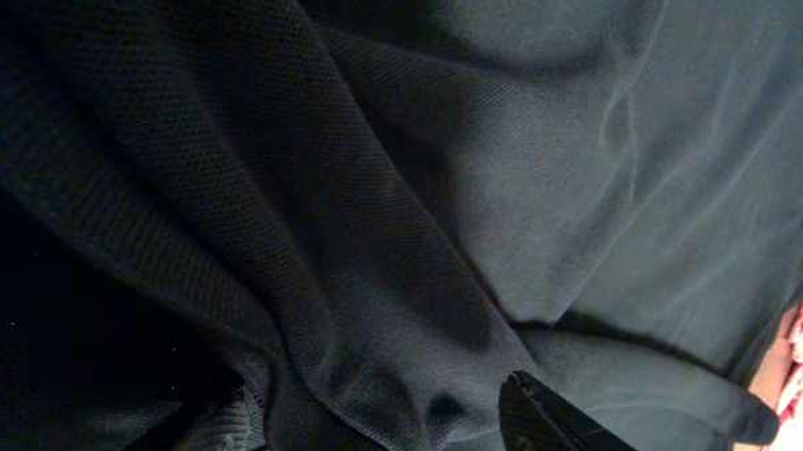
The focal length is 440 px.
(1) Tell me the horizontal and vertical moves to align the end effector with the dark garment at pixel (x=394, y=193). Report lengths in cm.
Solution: 0.5 to the right, 3.7 up
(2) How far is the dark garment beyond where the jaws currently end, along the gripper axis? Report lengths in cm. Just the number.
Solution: 2.7
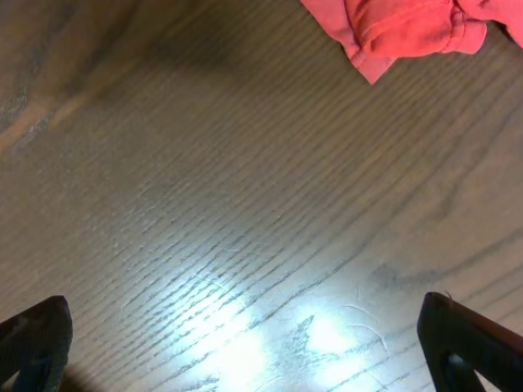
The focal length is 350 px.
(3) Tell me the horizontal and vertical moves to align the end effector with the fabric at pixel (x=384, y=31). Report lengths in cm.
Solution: 7.4 to the right, 7.3 up
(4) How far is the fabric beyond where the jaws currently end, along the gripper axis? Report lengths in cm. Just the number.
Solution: 13.2
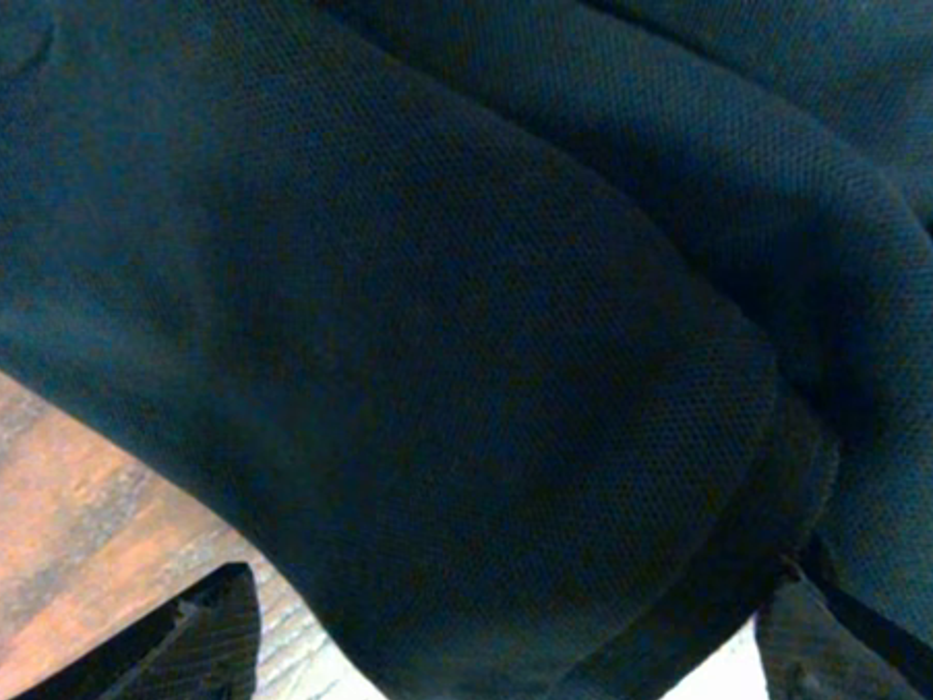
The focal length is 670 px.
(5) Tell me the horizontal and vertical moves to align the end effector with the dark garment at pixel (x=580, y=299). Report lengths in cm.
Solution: 1.0 to the right, 4.4 up
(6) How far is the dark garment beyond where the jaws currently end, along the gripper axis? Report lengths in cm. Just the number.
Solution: 0.9
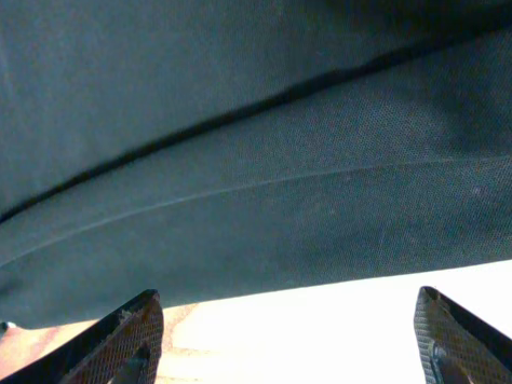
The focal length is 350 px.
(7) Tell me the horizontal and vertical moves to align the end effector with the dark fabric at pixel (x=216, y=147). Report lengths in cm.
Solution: 3.3 to the left, 2.1 up
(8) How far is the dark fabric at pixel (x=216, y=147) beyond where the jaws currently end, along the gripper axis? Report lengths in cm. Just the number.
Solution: 8.3
